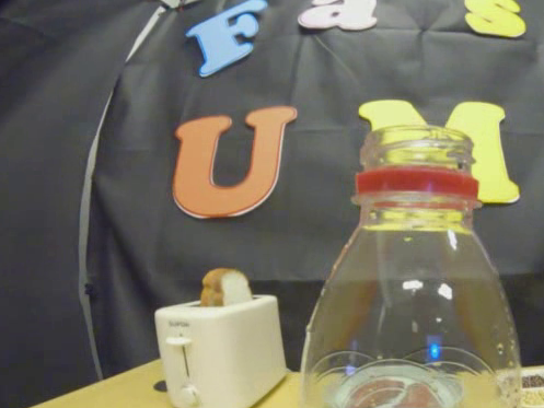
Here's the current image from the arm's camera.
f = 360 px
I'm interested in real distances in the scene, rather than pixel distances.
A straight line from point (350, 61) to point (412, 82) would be 17.3 centimeters long.
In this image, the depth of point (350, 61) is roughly 85.3 centimeters.
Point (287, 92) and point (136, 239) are 53.7 centimeters apart.
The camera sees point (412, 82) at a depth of 78.4 centimeters.
